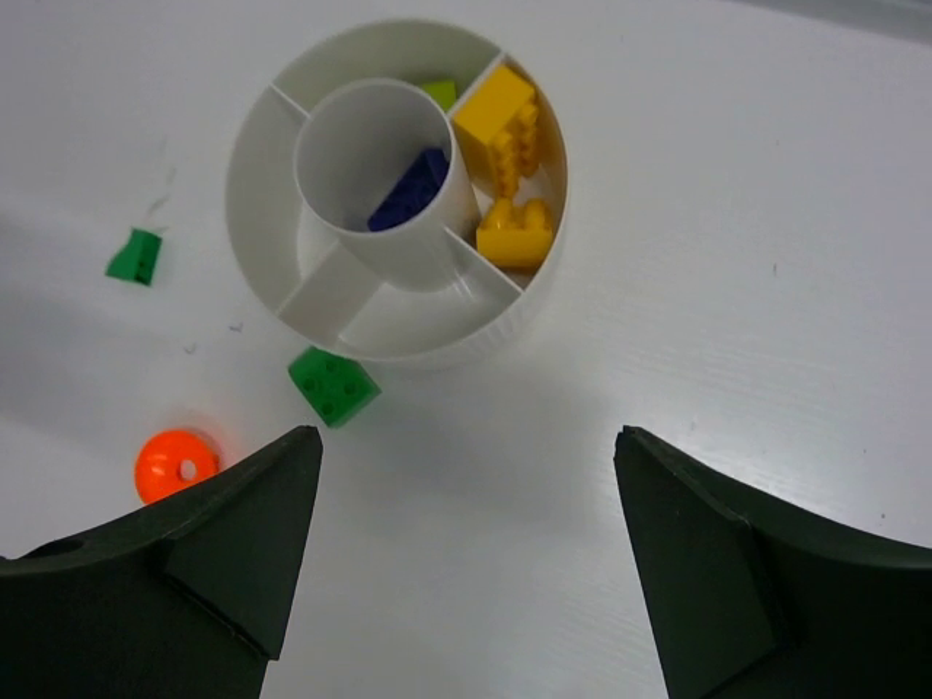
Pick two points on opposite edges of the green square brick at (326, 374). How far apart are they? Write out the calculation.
Real size: about 4.5 cm
Edges: (306, 350), (356, 411)
Size in the image = sqrt((356 - 306)^2 + (411 - 350)^2) = 79 px
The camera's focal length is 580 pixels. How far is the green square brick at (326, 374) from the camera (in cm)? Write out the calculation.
Distance from the camera = focal length * real size / size in the image = 580 * 4.5 / 79 = 33.0 cm
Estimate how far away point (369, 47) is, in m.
0.258
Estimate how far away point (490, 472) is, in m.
0.312
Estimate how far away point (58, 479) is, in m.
0.343
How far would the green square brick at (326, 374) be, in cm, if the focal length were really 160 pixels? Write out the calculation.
Distance from the camera = focal length * real size / size in the image = 160 * 4.5 / 79 = 9.1 cm
